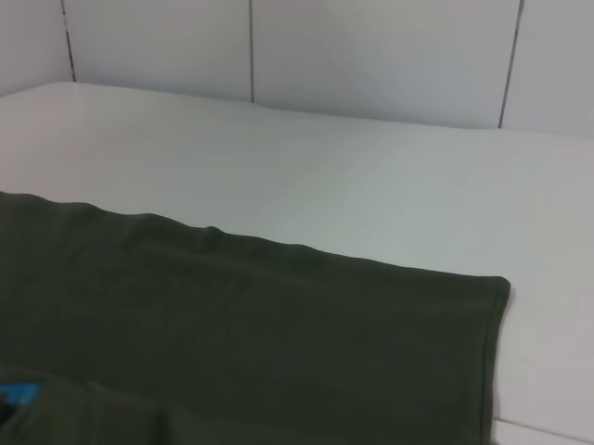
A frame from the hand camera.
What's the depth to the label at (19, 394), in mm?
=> 323
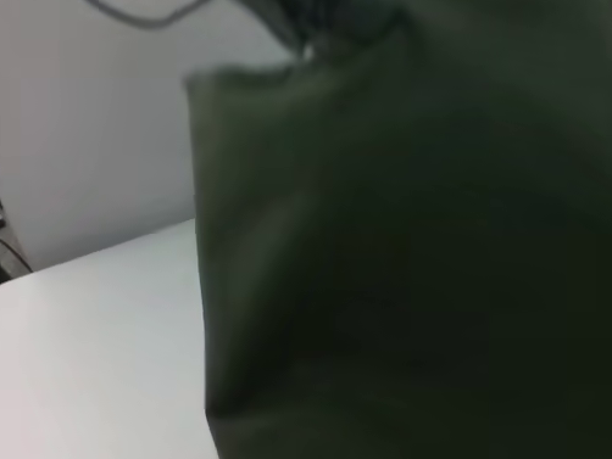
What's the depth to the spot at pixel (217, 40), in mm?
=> 729
